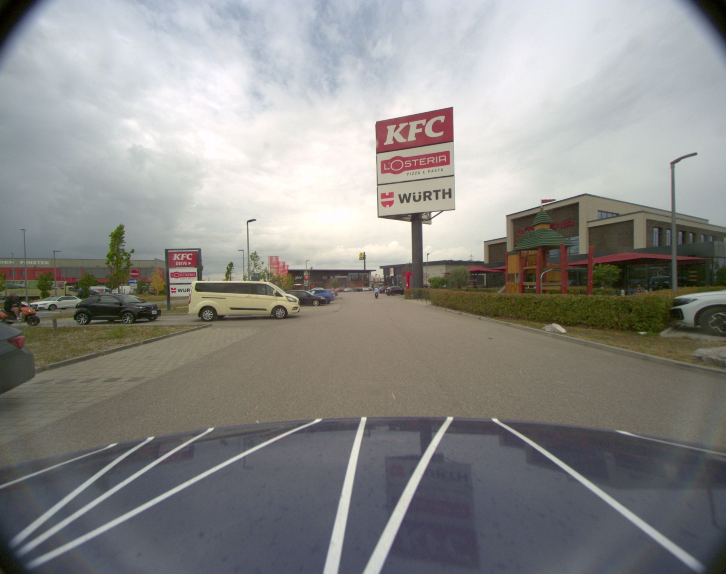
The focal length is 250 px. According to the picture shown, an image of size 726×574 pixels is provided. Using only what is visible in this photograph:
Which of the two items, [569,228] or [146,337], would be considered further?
[569,228]

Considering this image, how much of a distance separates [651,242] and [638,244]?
4.96ft

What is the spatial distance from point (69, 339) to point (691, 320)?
756 inches

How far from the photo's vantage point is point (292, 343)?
25.7 ft

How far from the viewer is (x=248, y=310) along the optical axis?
12574mm

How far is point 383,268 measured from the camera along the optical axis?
65.8 m

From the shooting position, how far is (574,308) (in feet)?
27.6

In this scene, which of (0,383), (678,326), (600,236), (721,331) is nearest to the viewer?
(0,383)

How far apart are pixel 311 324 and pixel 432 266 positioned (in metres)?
40.5

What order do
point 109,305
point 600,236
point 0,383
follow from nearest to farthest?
point 0,383, point 109,305, point 600,236

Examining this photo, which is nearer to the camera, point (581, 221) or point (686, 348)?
point (686, 348)

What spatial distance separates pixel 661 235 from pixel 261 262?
36408 millimetres

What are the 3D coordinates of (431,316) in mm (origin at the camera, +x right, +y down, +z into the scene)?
(3459, 1388, 13152)

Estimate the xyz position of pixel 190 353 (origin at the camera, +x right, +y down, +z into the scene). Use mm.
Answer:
(-4771, 1728, 7002)

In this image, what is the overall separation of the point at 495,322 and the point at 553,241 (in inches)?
214

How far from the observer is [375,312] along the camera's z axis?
15.9m

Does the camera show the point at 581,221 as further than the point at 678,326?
Yes

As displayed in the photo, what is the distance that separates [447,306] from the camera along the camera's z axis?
1563cm

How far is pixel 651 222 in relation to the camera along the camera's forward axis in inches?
817

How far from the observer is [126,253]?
2078 centimetres

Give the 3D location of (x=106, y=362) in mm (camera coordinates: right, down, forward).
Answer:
(-6295, 1765, 6219)

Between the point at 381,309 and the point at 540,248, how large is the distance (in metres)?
9.81

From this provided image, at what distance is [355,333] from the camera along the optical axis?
9175 millimetres
